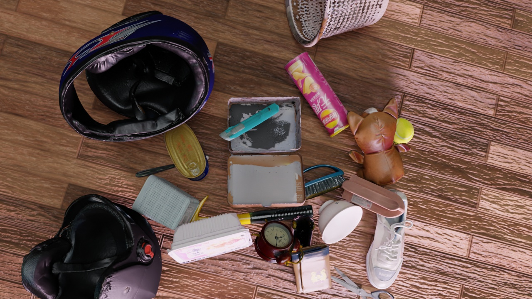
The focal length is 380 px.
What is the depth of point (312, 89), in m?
0.905
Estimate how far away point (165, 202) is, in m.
0.824
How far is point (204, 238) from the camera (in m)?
0.808
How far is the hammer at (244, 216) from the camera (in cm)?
92.0
